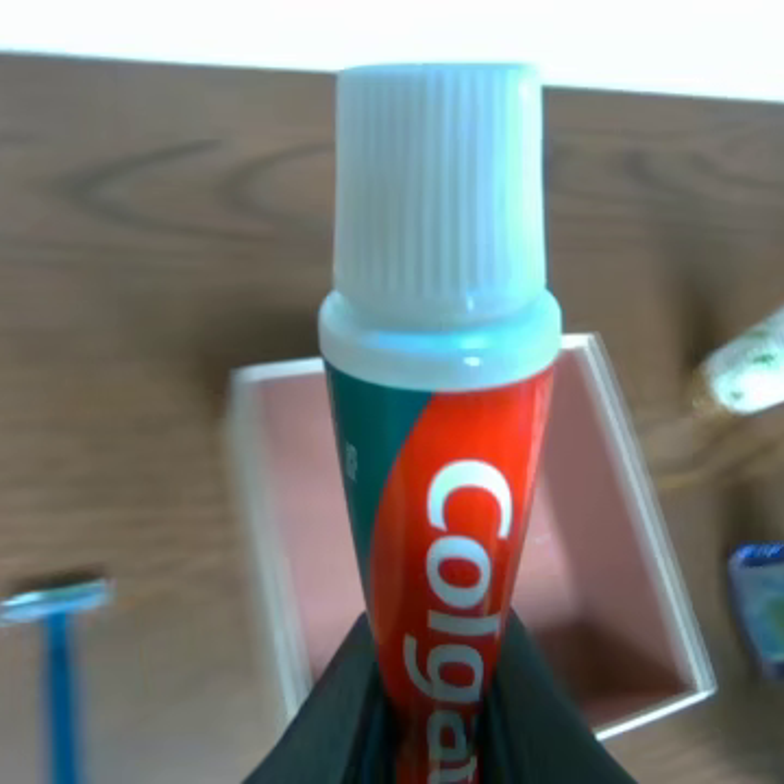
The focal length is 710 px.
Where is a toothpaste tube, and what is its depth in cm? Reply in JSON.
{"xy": [441, 308], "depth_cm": 5.4}
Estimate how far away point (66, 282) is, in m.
0.40
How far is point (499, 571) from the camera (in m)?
0.06
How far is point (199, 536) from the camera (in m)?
0.37
